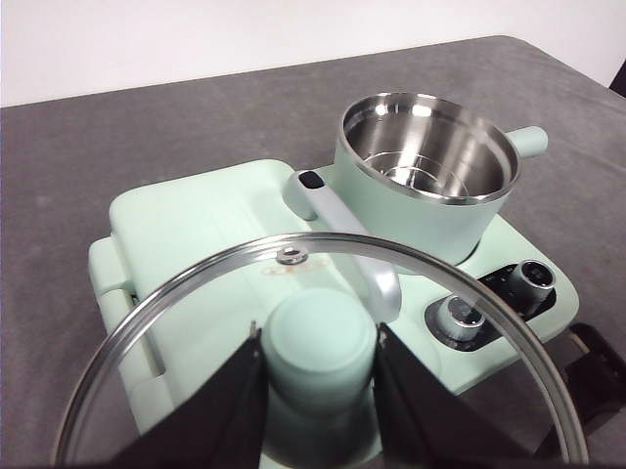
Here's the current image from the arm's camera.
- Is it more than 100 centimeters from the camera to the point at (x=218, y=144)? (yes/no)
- No.
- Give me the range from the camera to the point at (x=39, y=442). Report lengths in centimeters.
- Maybe 31.0 centimeters.
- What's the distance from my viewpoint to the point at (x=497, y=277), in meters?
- 0.396 meters, roughly.
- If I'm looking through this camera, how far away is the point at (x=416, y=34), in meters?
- Around 0.844 meters.
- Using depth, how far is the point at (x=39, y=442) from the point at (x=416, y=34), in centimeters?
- It's about 83.8 centimeters.
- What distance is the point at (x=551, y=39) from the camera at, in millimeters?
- Approximately 1072 millimeters.
